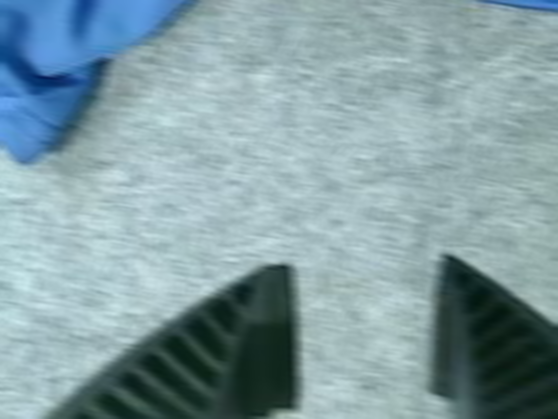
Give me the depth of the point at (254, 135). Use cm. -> 30.5 cm or so.
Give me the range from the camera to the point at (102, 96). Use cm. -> 33.4 cm.
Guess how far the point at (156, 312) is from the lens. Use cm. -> I'd say 32.5 cm.
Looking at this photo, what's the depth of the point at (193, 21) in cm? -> Roughly 31.6 cm from the viewpoint.
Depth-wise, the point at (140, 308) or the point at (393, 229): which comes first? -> The point at (393, 229), by the look of it.
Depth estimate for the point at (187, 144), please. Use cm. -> About 31.8 cm from the camera.
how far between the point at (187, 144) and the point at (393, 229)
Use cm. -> It comes to 7.9 cm.
